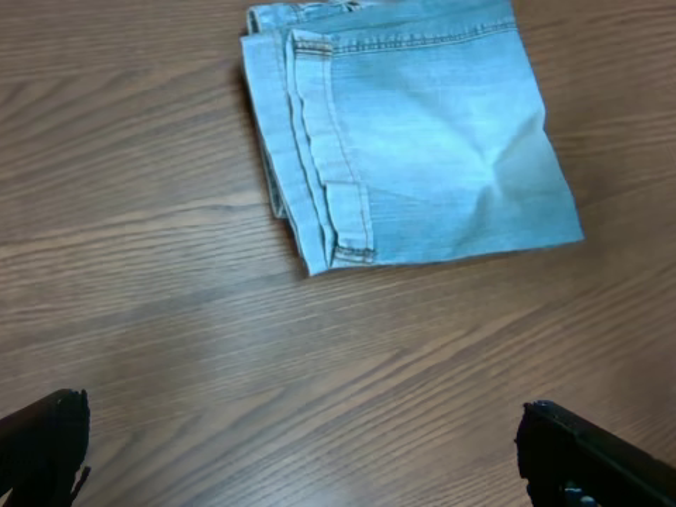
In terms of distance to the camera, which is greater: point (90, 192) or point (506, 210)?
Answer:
point (506, 210)
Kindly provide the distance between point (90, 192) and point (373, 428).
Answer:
11.8 inches
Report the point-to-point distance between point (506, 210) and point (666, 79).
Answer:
12.0 inches
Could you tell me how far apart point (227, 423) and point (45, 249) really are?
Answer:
7.6 inches
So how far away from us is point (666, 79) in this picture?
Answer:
21.4 inches
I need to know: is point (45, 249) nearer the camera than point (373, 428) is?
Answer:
yes
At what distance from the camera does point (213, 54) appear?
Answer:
15.3 inches
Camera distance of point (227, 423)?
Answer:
13.9 inches
